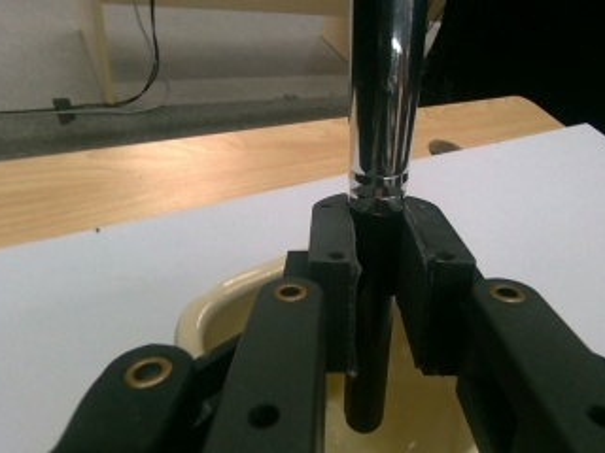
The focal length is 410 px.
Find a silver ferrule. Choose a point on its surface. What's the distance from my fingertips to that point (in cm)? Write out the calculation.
Where the fingertips would meet: at (367, 234), depth: about 11.2 cm
Silver ferrule: at (388, 21), depth: about 7.8 cm
Ahead = object depth - fingertip depth = 7.8 - 11.2 = -3.4 cm
Right of the fingertips: about 0.1 cm
Down from the fingertips: about -4.1 cm
Distance = sqrt(ahead^2 + right^2 + down^2) = sqrt((-3.4)^2 + 0.1^2 + (-4.1)^2) = 5.3 cm
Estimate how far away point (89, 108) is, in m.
1.401
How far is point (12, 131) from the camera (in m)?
1.247
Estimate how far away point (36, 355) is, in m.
0.202
